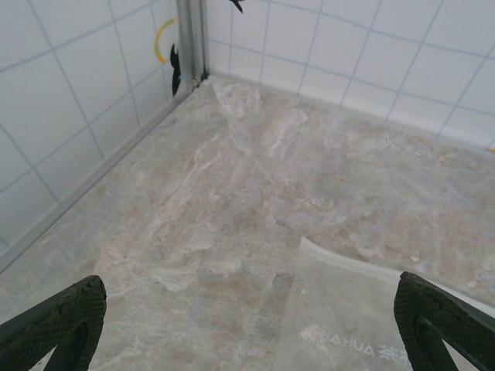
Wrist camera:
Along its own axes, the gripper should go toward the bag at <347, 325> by 8.6 centimetres right and 15.3 centimetres down.
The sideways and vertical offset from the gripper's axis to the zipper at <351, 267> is 10.1 centimetres right and 13.4 centimetres down.
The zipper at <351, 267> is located 23.0 centimetres from the end effector's fingertips.
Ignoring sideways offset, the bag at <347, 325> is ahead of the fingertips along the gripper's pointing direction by 10.7 centimetres.
